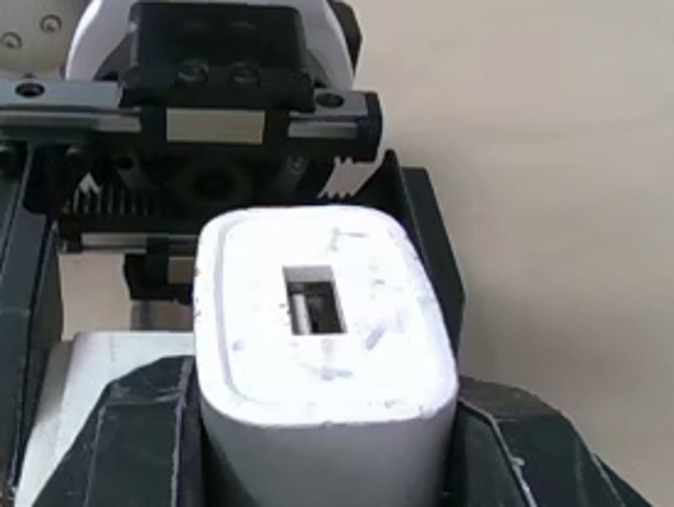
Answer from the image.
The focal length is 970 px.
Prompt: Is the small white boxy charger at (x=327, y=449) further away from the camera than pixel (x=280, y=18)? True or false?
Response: False.

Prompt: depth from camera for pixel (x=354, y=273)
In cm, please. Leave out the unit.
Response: 9.6

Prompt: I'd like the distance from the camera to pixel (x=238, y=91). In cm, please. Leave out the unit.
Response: 18.0

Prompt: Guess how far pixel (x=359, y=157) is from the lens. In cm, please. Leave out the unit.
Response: 19.5

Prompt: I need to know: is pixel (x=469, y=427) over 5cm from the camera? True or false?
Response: True.

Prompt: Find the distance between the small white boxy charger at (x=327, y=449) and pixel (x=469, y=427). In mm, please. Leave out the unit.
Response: 12

